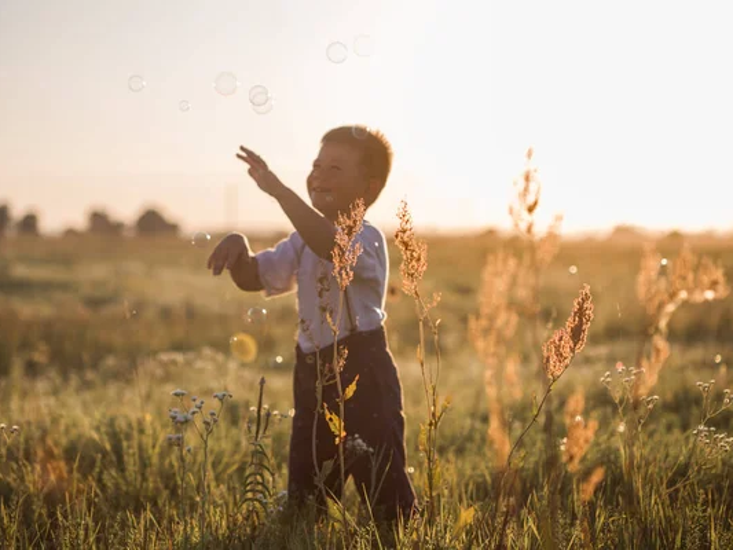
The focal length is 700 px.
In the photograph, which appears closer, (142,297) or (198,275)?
(142,297)

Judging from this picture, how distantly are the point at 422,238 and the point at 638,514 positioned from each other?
62.8 inches

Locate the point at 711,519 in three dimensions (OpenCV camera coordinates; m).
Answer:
(1.48, 1.05, 3.03)

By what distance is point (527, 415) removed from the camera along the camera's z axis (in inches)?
250

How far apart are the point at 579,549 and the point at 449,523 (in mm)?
511

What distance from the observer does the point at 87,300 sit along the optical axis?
25.0 metres

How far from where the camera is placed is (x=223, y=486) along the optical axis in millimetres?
3548

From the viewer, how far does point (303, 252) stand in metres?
3.76

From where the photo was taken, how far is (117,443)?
15.1 feet

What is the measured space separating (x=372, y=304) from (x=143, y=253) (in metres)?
62.3

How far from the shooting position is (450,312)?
22022mm

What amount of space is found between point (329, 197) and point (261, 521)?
1.57 meters

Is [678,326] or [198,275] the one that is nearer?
[678,326]

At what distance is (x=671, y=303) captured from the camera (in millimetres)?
3224

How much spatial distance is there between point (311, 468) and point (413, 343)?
12.0 metres

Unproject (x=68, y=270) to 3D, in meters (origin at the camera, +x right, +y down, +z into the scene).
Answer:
(-17.24, -0.28, 40.12)

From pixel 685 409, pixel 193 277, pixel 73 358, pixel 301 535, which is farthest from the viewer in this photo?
pixel 193 277

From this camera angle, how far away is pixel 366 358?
3.41 meters

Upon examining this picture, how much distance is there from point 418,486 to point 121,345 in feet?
37.0

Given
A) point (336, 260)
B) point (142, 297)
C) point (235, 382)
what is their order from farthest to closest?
point (142, 297) → point (235, 382) → point (336, 260)

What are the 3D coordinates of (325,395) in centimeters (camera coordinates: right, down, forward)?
(-20, 60, 347)

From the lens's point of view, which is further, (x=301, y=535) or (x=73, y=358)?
(x=73, y=358)

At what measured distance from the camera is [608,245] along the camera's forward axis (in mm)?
61658
